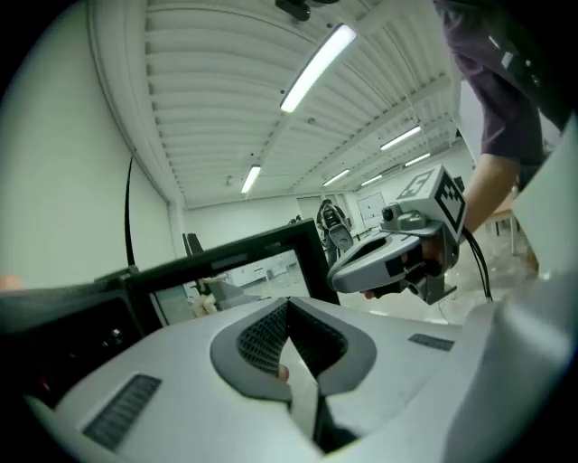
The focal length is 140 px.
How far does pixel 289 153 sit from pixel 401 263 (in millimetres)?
3551

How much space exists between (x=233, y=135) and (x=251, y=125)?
1.185 ft

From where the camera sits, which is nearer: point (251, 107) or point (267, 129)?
point (251, 107)

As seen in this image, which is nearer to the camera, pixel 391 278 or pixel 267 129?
pixel 391 278

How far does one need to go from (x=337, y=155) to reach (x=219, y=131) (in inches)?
123.08

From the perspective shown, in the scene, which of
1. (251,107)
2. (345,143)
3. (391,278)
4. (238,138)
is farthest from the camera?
(345,143)

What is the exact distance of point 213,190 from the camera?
361.1cm

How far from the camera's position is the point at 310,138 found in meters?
2.737

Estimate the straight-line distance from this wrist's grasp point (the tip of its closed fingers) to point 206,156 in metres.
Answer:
3.086

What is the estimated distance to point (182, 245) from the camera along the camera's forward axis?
2714 millimetres

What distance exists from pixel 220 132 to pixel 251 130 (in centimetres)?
53.0

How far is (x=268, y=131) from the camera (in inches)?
86.42

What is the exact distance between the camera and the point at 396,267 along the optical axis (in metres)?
0.120

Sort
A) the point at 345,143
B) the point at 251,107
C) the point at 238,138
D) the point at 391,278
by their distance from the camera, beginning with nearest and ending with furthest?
the point at 391,278, the point at 251,107, the point at 238,138, the point at 345,143

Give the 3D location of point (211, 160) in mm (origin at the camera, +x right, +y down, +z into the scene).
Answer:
(-1579, -1445, 2420)

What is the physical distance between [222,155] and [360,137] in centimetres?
332.4

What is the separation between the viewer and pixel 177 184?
2.638 metres

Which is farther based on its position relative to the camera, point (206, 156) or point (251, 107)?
point (206, 156)

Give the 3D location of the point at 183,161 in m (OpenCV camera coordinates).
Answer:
(-2.011, -1.331, 2.081)

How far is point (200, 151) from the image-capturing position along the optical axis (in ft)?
6.708

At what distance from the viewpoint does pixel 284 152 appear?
2.995 meters

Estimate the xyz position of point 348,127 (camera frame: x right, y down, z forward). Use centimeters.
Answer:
(136.7, -237.6, 254.4)

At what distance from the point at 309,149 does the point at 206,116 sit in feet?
8.087

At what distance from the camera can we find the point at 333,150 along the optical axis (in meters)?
3.483

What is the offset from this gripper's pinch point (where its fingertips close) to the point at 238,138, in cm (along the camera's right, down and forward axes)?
(-90.8, -172.2, 202.0)

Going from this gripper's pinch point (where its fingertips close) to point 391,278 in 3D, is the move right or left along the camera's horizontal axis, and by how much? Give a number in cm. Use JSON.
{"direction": "right", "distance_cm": 10.3}
